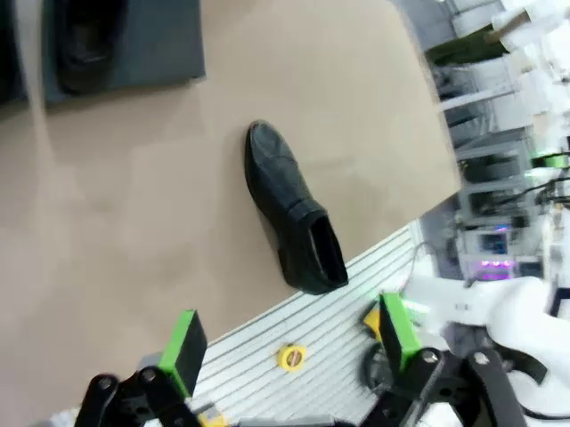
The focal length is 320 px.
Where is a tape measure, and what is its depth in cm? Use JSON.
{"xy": [291, 355], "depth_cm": 65.8}
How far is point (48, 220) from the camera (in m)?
0.33
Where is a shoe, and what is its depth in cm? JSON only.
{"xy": [312, 261], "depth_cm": 43.7}
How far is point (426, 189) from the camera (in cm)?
74.5
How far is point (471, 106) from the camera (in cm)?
218.3
